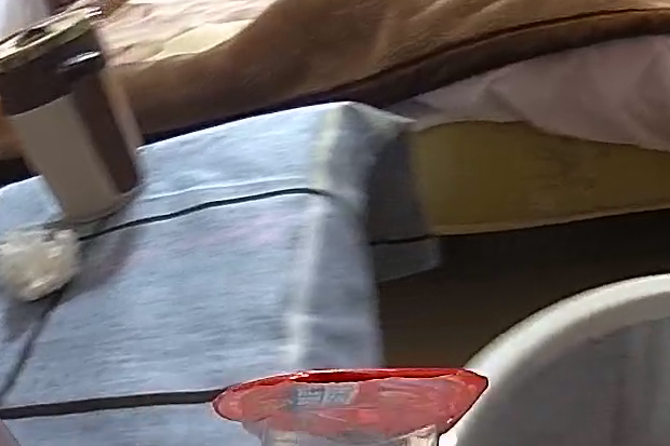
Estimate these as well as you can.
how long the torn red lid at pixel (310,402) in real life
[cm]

4.3 cm

